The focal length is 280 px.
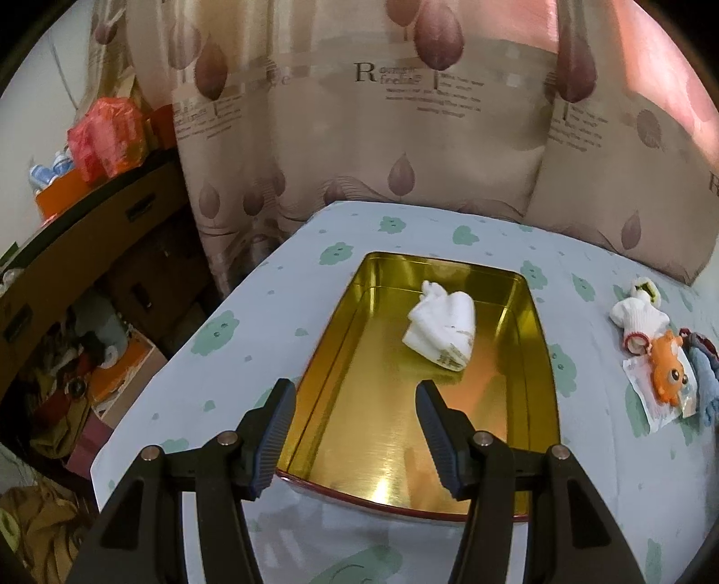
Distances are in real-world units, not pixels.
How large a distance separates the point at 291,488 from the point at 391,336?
0.542 ft

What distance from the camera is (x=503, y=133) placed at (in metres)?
0.343

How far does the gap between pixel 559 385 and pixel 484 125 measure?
0.406m

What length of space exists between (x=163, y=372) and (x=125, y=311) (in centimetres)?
58.1

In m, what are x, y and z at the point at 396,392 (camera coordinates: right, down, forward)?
(0.034, 0.068, 0.218)

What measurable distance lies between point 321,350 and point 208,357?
135 millimetres

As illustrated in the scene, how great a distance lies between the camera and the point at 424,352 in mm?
228

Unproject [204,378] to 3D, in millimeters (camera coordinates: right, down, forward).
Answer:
(-144, 66, 231)

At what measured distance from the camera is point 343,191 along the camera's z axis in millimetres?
544

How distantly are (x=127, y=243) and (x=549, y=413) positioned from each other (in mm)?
783

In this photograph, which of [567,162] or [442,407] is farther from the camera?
[567,162]

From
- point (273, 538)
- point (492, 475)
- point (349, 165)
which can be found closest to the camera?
point (492, 475)

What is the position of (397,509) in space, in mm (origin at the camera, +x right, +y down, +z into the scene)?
(21, 101, 112)

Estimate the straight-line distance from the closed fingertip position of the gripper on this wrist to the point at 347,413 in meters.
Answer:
0.087

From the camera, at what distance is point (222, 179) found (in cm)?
49.7

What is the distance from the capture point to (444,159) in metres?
0.419

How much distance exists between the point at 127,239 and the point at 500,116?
807mm

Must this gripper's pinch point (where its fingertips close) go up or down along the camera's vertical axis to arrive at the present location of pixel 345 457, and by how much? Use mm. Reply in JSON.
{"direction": "down", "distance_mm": 71}

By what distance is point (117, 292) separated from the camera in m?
0.513

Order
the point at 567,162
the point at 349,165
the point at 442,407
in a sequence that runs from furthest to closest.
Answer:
the point at 349,165 > the point at 567,162 > the point at 442,407

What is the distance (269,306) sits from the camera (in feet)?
0.993

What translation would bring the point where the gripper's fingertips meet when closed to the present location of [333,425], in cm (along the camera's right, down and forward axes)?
(-1.6, 5.3, 6.6)

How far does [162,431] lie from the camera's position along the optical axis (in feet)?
0.605

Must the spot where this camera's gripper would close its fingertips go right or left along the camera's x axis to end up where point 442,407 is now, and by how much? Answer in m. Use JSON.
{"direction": "right", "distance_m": 0.032}

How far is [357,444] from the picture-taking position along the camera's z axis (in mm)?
185

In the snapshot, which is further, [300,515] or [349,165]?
[349,165]

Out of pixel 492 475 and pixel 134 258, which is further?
pixel 134 258
